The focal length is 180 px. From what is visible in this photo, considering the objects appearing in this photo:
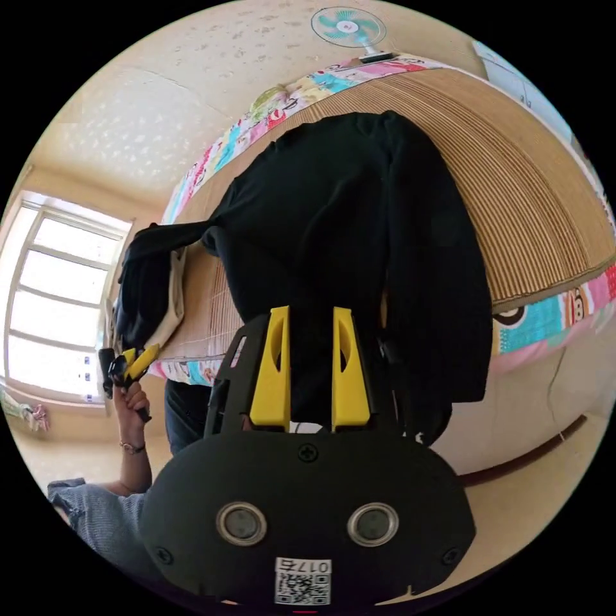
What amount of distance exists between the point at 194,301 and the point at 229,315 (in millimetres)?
186

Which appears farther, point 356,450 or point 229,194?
point 229,194

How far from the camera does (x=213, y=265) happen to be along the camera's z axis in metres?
0.411

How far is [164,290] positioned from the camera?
43.0 centimetres

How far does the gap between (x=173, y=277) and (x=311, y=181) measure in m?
0.476

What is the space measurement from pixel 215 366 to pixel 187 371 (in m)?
0.165

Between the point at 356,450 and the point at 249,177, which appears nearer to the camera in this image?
the point at 356,450

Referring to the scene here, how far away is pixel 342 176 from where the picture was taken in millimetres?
220

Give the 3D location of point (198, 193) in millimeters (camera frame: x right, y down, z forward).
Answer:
(-545, -603, 667)

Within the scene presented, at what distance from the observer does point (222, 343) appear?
343mm

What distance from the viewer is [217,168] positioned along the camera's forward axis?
2.044 feet

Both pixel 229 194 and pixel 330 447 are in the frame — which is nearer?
pixel 330 447

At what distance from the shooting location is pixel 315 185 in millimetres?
254

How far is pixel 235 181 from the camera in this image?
0.425 m

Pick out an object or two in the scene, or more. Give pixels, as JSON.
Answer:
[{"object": "black long sleeve shirt", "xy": [333, 212]}, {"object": "window", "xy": [51, 301]}]

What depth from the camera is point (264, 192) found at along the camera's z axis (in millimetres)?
323

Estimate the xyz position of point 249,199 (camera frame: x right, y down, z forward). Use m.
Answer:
(-0.133, -0.262, 0.343)

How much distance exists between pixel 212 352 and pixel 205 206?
56.3 cm
